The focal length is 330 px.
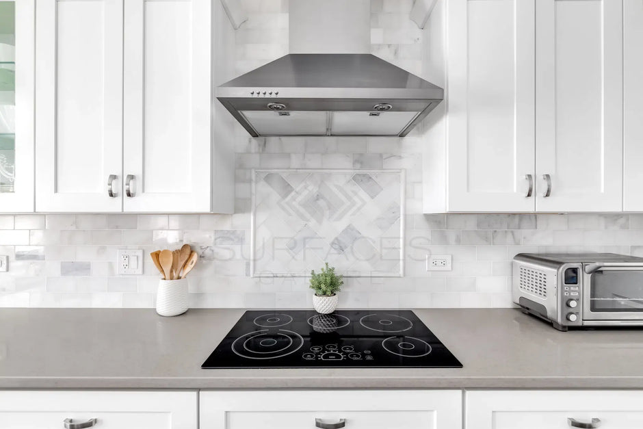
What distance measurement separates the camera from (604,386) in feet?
3.32

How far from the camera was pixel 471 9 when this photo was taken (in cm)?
138

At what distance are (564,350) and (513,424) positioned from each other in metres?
0.36

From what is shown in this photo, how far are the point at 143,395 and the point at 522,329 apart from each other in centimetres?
148

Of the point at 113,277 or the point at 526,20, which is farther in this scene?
the point at 113,277

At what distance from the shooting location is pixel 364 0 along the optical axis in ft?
4.81

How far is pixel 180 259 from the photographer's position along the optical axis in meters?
1.62

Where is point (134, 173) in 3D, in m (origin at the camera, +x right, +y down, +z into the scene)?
(-0.78, -0.17, 1.36)

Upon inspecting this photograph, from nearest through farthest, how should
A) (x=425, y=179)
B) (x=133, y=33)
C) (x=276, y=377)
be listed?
1. (x=276, y=377)
2. (x=133, y=33)
3. (x=425, y=179)

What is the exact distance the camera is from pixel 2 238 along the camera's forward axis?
1.71m

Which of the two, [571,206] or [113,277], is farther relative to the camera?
[113,277]

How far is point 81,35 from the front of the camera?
4.50 ft

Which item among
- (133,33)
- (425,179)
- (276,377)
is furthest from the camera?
(425,179)

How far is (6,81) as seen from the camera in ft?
4.62

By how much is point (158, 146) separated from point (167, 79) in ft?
0.92

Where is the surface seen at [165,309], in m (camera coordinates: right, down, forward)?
(-0.74, 0.45, 1.56)

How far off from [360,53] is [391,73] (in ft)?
0.90

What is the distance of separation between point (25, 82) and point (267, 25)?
111 centimetres

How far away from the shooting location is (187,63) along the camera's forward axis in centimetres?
137

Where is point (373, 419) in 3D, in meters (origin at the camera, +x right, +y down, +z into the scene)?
(0.16, 0.64, 1.02)

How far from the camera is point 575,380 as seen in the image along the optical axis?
3.30 ft

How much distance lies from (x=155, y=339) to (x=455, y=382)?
1107 mm

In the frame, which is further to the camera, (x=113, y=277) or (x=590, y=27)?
(x=113, y=277)
